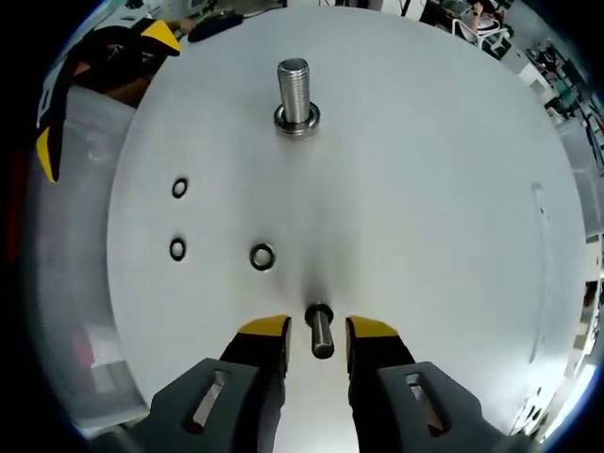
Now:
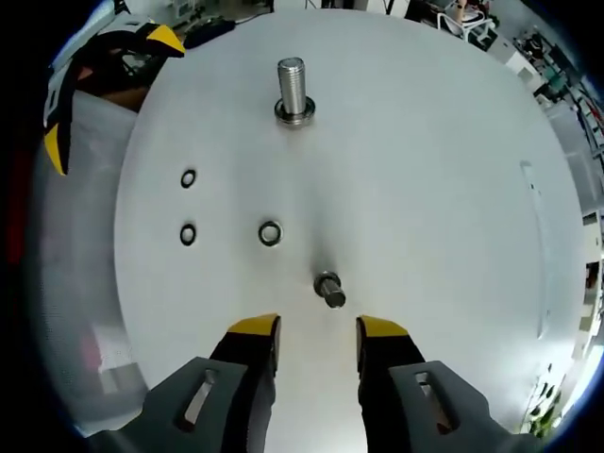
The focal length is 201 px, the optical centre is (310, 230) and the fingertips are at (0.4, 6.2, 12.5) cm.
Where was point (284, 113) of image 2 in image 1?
[285, 122]
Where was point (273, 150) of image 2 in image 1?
[270, 162]
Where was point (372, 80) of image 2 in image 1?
[383, 86]
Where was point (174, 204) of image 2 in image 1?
[164, 214]
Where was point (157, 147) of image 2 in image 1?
[151, 150]
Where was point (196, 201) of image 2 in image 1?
[188, 213]
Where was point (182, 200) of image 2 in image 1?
[173, 211]
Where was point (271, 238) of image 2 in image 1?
[263, 262]
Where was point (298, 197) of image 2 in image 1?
[295, 217]
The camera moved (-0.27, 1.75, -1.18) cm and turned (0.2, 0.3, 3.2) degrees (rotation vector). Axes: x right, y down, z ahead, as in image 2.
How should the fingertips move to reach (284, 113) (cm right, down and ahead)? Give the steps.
Match in image 1: (285, 122)
Lens distortion: too large to triangulate
Estimated depth ≈ 14.9 cm
Right of the camera ≈ -2.2 cm
Down from the camera ≈ -9.9 cm
From the fingertips = (right, down, depth) - fingertips = (-2.2, -9.9, 14.9) - (0.4, 6.2, 12.5) = (-2.6, -16.1, 2.4) cm
Between the fingers? no
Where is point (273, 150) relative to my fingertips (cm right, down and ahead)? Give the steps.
Match in image 1: (270, 162)
Lens distortion: too large to triangulate
Estimated depth ≈ 15.9 cm
Right of the camera ≈ -3.2 cm
Down from the camera ≈ -6.8 cm
From the fingertips = (right, down, depth) - fingertips = (-3.2, -6.8, 15.9) - (0.4, 6.2, 12.5) = (-3.6, -13.0, 3.4) cm
Between the fingers? no
